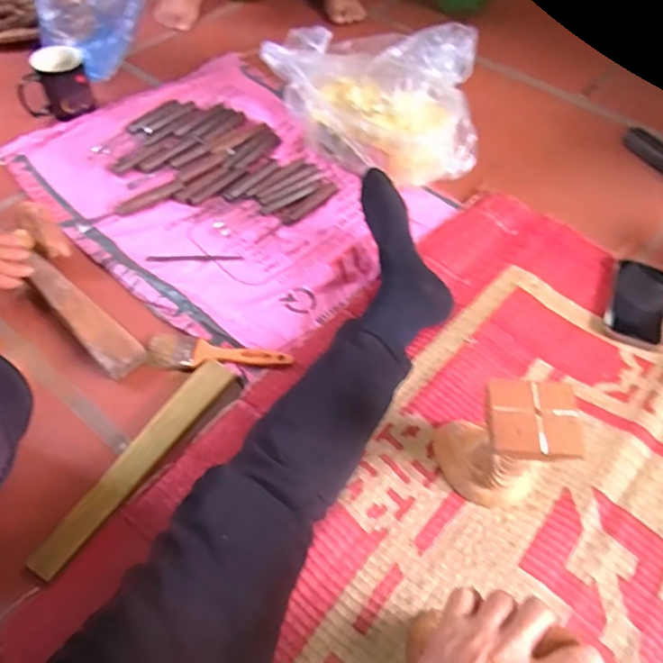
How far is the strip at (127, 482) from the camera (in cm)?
63.4
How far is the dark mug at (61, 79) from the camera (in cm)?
98.2
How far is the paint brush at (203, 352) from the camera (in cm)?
72.2
